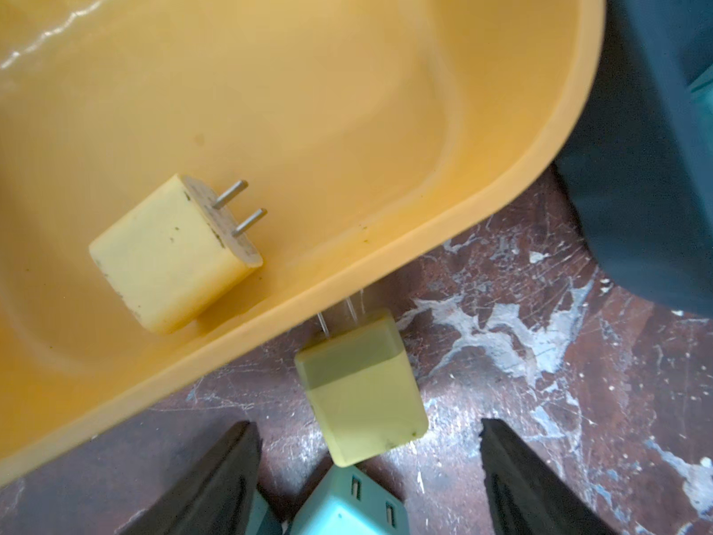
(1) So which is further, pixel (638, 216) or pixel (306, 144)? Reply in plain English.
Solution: Pixel (306, 144), I'd say.
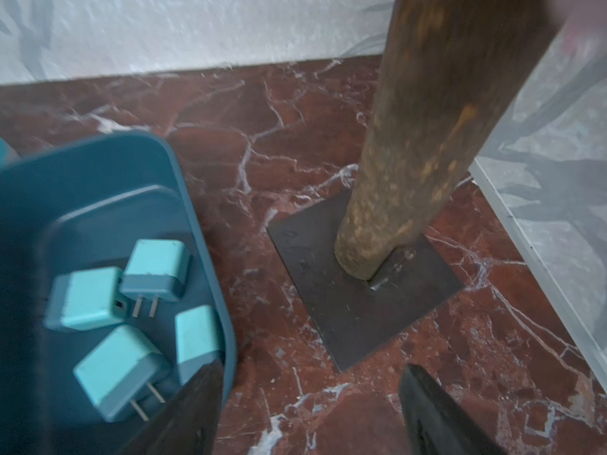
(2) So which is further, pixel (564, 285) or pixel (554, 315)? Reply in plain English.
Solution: Pixel (564, 285), I'd say.
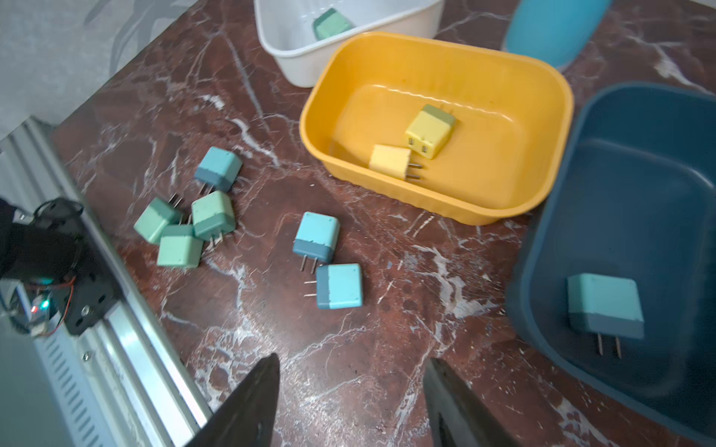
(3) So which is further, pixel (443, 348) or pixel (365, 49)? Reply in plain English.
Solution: Pixel (365, 49), I'd say.
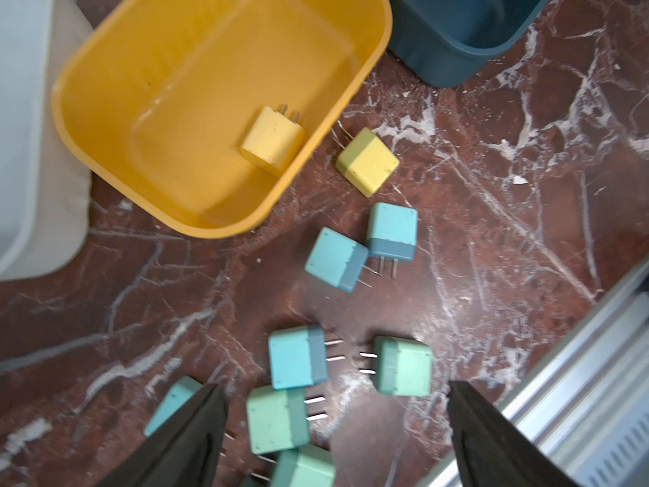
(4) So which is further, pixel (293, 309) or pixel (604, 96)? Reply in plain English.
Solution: Pixel (604, 96), I'd say.
